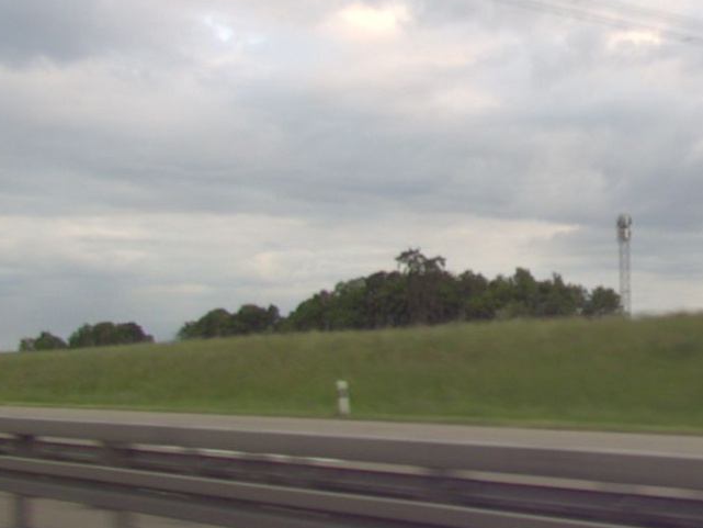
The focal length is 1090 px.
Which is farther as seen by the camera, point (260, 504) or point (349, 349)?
point (349, 349)

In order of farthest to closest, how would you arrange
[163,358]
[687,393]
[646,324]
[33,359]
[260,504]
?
[33,359] > [163,358] > [646,324] > [687,393] > [260,504]

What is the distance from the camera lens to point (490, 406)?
102 feet

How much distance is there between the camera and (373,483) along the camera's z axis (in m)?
10.2

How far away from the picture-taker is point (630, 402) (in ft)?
94.5

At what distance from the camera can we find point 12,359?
7723 cm

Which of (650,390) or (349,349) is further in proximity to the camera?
(349,349)

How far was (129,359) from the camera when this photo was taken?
62908mm

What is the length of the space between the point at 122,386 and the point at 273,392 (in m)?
12.2

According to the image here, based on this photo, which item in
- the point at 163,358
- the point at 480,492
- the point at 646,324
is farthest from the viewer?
the point at 163,358

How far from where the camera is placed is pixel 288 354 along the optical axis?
162ft

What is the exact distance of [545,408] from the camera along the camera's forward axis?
100 ft

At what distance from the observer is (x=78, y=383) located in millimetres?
56223

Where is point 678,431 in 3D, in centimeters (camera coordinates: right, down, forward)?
(738, 371, 2399)

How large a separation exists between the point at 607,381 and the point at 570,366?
10.3 feet

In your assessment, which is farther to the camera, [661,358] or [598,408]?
[661,358]

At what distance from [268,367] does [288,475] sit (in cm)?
3814

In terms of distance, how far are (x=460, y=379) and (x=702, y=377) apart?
9.91 m

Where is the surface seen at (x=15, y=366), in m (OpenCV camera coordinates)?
(-18.76, 5.94, 69.27)

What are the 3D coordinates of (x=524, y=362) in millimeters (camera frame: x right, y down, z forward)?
(5822, 3239, 36714)

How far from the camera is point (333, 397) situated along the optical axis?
3873 cm

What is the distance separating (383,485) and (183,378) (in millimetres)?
40863

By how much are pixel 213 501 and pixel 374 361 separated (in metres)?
28.8
